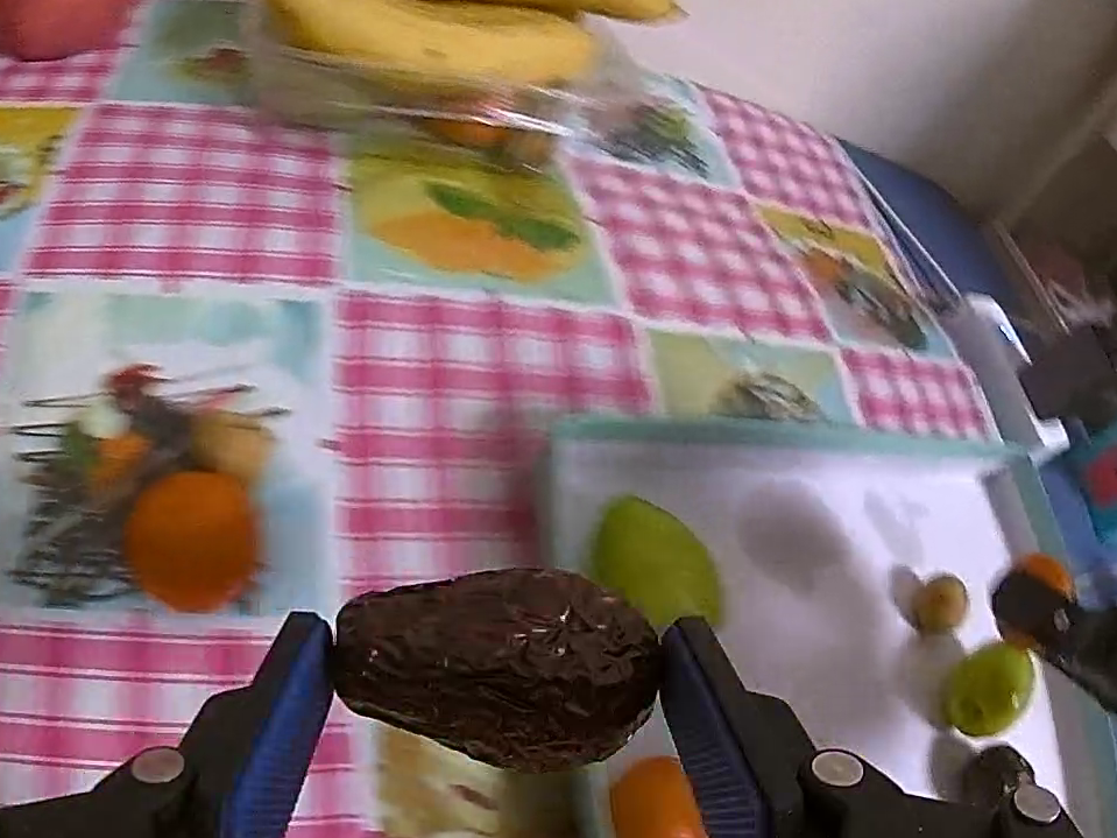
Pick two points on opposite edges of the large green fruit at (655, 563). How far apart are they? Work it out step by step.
True size ~ 4.7 cm
Edges: (600, 523), (720, 612)
Apparent size = sqrt((720 - 600)**2 + (612 - 523)**2) = 149 px
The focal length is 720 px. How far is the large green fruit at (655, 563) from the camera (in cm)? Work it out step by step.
Distance from the camera = focal length * true size / apparent size = 720 * 4.7 / 149 = 22.7 cm
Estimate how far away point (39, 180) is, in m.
0.248
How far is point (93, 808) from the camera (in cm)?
6.2
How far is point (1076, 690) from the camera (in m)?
0.264
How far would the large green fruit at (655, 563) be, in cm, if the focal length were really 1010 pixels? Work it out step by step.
Distance from the camera = focal length * true size / apparent size = 1010 * 4.7 / 149 = 31.9 cm
